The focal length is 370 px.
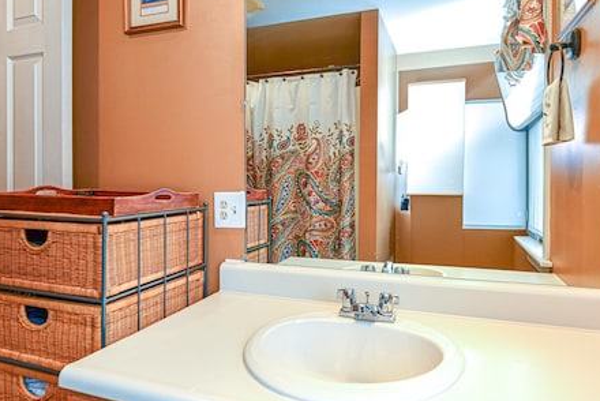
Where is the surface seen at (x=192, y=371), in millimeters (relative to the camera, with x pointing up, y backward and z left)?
(-330, -766, 203)

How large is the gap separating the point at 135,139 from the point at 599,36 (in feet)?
4.84

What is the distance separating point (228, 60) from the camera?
1.27m

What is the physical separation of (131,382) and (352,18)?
111cm

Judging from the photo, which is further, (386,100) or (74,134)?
(74,134)

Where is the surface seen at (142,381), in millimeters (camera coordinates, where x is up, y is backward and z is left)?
(-332, -740, 286)

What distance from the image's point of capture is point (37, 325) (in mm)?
1056

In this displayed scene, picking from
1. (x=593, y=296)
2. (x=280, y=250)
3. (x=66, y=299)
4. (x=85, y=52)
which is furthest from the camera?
(x=85, y=52)

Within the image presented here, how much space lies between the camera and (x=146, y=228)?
42.2 inches

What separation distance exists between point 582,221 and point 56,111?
1707mm

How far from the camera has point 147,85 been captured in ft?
4.63

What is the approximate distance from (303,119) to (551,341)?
3.09 feet

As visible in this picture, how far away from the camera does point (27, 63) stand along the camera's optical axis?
1455 millimetres

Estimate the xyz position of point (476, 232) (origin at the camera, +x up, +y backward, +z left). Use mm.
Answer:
(-90, -1020, -505)

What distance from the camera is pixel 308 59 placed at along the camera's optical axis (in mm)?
1233

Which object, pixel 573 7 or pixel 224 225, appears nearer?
pixel 573 7

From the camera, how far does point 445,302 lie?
0.99 metres

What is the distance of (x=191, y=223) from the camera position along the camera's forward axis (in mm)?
1255

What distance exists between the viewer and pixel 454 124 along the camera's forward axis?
1.03 m

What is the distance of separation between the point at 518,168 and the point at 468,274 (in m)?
0.33

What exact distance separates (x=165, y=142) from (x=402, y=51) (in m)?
0.88

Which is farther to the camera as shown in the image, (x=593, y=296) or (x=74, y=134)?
(x=74, y=134)

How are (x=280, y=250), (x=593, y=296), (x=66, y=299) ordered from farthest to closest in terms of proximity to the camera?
(x=280, y=250) → (x=66, y=299) → (x=593, y=296)
